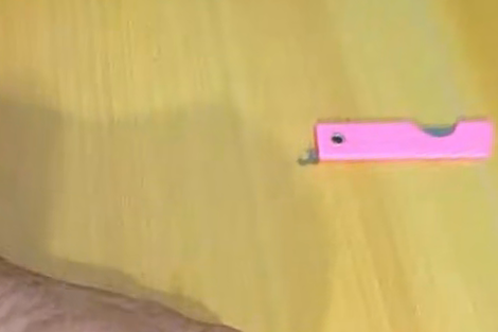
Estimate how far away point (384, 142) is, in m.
0.30
